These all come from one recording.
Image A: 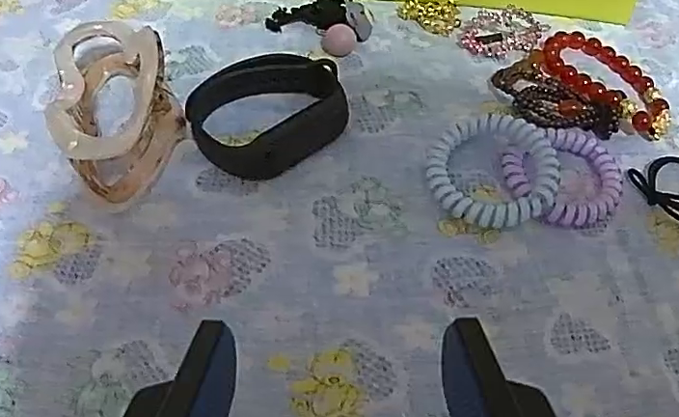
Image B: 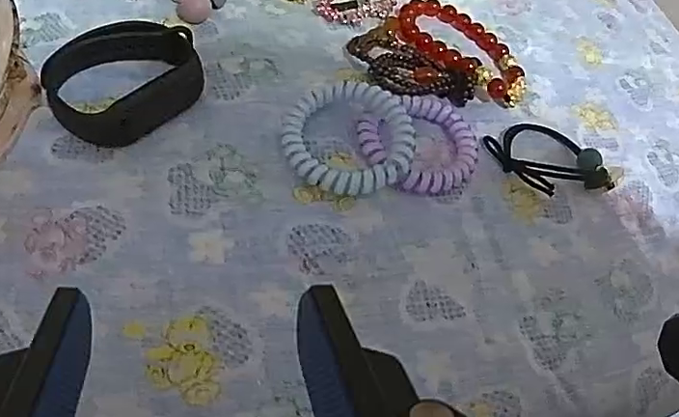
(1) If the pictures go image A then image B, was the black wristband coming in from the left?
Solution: no
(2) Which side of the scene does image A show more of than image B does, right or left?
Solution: left
